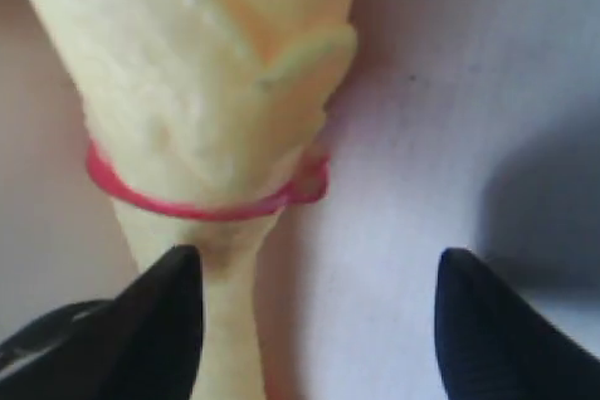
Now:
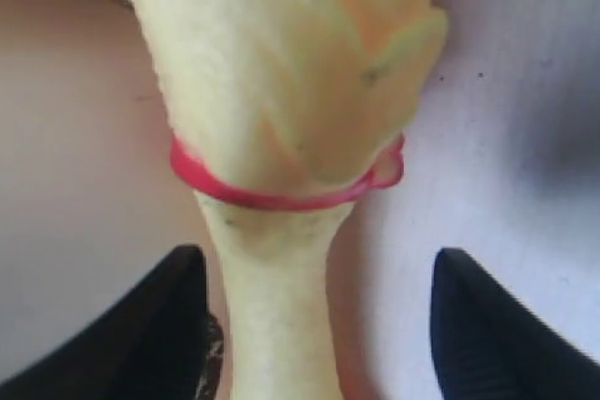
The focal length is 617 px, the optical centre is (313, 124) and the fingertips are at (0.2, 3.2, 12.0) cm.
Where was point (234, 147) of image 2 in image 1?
[135, 151]
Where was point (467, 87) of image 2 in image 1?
[398, 97]
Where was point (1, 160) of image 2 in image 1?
out of view
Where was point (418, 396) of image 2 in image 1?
out of view
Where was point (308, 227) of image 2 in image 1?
[224, 238]
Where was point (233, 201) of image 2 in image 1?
[141, 209]
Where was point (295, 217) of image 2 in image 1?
[207, 228]
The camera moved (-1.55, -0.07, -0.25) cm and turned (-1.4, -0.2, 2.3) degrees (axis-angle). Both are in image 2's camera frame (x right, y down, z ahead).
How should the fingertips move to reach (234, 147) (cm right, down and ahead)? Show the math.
Match in image 1: (135, 151)
Lens distortion: small
Corrected for the turn = (135, 151) rotated by (1.4, 0.2, -2.3) degrees = (138, 143)
Disparity in x = 138 - 234 = -96 px
Pixels from centre = 138 - 313 = -175 px
Depth = (focal length · move right - pixels from centre · move ahead) / disparity = (617 · (-1.55) - (-175) · (-0.25)) / (-96) = (-956.35 - 43.75) / (-96) = -1000.1 / (-96) = 10.4 cm
Right of the camera = (x - centre x) · depth / focal length = (234 - 313) · 10.4 / 617 = -1.3 cm
Down from the camera = (y - centre y) · depth / focal length = (147 - 124) · 10.4 / 617 = 0.4 cm
Offset = (right, down, depth) - fingertips = (-1.3, 0.4, 10.4) - (0.2, 3.2, 12.0) = (-1.5, -2.8, -1.6) cm
Would the fingertips close on that exact spot? no
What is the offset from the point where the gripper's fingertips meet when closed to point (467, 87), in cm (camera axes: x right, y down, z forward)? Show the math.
Match in image 1: (398, 97)
Lens distortion: small
Corrected for the turn = (398, 97) rotated by (1.4, 0.2, -2.3) degrees = (399, 78)
Disparity in x = 399 - 467 = -68 px
Pixels from centre = 399 - 313 = 86 px
Depth = (focal length · move right - pixels from centre · move ahead) / disparity = (617 · (-1.55) - 86 · (-0.25)) / (-68) = (-956.35 - (-21.5)) / (-68) = -934.85 / (-68) = 13.7 cm
Right of the camera = (x - centre x) · depth / focal length = (467 - 313) · 13.7 / 617 = 3.4 cm
Down from the camera = (y - centre y) · depth / focal length = (87 - 124) · 13.7 / 617 = -0.8 cm
Offset = (right, down, depth) - fingertips = (3.4, -0.8, 13.7) - (0.2, 3.2, 12.0) = (3.2, -4.0, 1.7) cm
Would the fingertips close on that exact spot? no
